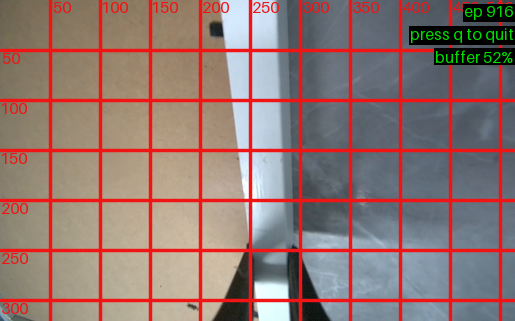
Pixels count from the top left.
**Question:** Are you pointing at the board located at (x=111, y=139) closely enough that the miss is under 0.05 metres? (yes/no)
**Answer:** no

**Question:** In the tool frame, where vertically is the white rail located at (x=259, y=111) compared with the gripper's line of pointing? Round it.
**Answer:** 0.07 metres up

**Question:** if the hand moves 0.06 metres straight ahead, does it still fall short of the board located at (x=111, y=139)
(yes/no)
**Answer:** no

